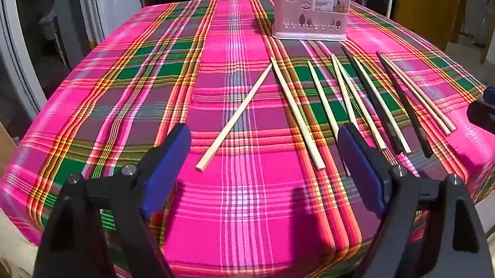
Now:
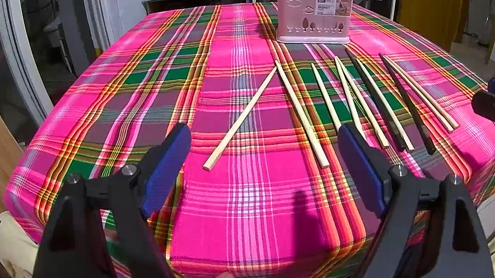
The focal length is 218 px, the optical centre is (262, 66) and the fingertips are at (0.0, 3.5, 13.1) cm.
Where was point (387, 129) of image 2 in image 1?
[385, 131]
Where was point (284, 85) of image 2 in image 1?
[280, 83]
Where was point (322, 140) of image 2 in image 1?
[317, 141]
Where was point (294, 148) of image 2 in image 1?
[289, 149]
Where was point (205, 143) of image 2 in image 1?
[198, 142]
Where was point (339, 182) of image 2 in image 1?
[335, 185]
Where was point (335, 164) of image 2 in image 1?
[331, 166]
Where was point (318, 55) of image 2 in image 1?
[314, 52]
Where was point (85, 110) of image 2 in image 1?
[77, 106]
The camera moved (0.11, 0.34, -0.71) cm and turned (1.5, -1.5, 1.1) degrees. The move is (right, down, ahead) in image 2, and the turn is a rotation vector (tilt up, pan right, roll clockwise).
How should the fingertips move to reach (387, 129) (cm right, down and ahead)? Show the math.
Same point in image 1: (385, 131)
Lens distortion: too large to triangulate
Estimated depth ≈ 19.6 cm
Right of the camera ≈ 13.3 cm
Down from the camera ≈ 6.7 cm
From the fingertips = (right, down, depth) − fingertips = (13.3, 6.7, 19.6) − (0.0, 3.5, 13.1) = (13.3, 3.2, 6.5) cm
Between the fingers? no
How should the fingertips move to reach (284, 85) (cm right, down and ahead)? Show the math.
Same point in image 1: (280, 83)
Lens distortion: small
With the camera's turn undone = (280, 83) rotated by (-1.5, 1.5, -1.1) degrees = (286, 88)
Disparity in y = 88 − 85 = 3 px, too small to triangulate
Estimated depth ≈ 28.0 cm
Right of the camera = (x − centre x) × depth ÷ focal length = (284 − 262) × 28.0 ÷ 218 = 2.8 cm
Down from the camera = (y − centre y) × depth ÷ focal length = (85 − 66) × 28.0 ÷ 218 = 2.4 cm
From the fingertips = (right, down, depth) − fingertips = (2.8, 2.4, 28.0) − (0.0, 3.5, 13.1) = (2.8, -1.1, 14.9) cm
Between the fingers? no
